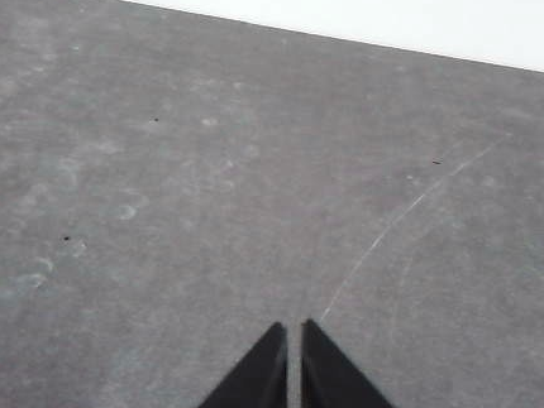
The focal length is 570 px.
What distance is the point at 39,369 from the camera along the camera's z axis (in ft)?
0.813

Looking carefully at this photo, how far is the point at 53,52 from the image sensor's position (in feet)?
1.743

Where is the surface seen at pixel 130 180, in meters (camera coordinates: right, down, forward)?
(-0.093, -0.016, 0.378)

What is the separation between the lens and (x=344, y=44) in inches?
27.36

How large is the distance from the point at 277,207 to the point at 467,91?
350mm

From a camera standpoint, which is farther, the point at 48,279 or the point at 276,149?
the point at 276,149

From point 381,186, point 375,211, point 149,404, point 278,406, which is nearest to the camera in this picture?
point 278,406

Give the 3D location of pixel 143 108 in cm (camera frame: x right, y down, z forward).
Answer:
(-10.4, -7.8, 46.8)

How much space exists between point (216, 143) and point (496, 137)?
271 mm

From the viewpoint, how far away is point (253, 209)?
37.2cm

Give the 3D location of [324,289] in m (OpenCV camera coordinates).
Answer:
(0.029, 0.048, 0.317)

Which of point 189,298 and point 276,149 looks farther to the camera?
point 276,149

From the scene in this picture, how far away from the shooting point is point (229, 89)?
20.80 inches

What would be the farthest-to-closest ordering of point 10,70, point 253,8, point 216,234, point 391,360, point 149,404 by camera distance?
point 253,8, point 10,70, point 216,234, point 391,360, point 149,404

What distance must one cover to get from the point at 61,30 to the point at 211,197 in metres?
0.317

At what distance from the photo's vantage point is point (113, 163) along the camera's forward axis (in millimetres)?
391

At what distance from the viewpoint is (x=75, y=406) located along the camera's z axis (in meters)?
0.236

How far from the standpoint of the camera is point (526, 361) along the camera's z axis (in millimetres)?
295

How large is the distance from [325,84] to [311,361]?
50.0 cm

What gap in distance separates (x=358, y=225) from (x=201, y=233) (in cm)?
10.4

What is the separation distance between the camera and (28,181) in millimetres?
359

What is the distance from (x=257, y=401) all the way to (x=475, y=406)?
0.700 feet

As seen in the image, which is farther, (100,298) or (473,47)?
(473,47)
